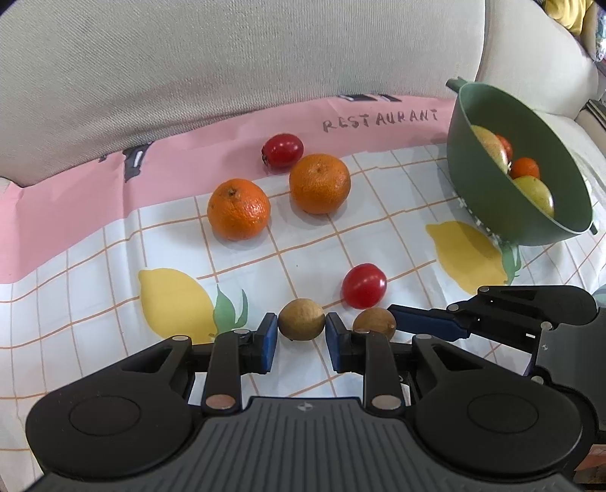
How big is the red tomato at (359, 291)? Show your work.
Physical size ≈ 3.3 cm
Endpoints: (348, 305), (379, 269)
Size in pixels = √((379 - 348)² + (305 - 269)²) = 48 px
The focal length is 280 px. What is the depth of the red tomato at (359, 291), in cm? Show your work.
Depth = focal length · physical size / size in pixels = 280 · 3.3 / 48 = 19.2 cm
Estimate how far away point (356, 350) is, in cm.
10.2
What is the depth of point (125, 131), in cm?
24.7
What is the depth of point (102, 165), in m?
0.232
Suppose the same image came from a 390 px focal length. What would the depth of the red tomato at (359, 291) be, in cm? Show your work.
Depth = focal length · physical size / size in pixels = 390 · 3.3 / 48 = 26.8 cm
